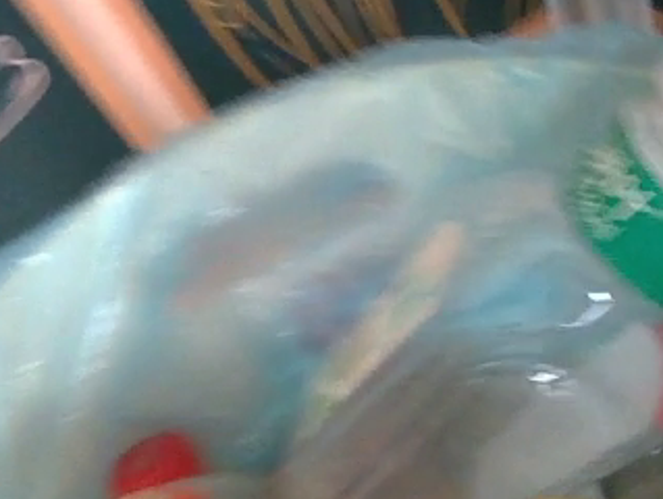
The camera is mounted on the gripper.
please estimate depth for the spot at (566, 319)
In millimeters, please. I'd say 171 mm.
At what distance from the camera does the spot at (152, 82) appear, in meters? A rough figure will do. Close to 0.42 m.
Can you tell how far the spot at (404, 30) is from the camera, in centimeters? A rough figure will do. Roughly 47 cm.
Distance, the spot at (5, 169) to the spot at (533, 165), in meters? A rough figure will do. 0.31 m
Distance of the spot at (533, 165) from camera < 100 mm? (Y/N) N
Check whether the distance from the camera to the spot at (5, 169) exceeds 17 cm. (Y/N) Y
